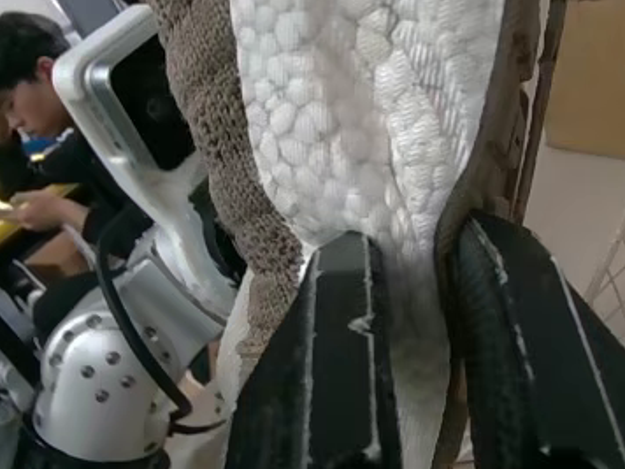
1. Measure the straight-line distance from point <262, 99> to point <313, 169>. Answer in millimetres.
About 13 mm.
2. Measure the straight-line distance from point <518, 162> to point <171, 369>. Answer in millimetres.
About 235 mm.
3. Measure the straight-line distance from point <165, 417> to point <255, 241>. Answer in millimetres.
About 189 mm.
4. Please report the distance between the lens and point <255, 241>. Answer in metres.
Its depth is about 0.155 m.
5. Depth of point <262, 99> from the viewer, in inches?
About 3.9 in from the camera.
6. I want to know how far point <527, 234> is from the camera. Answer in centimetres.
Point <527, 234> sits about 8.0 cm away.
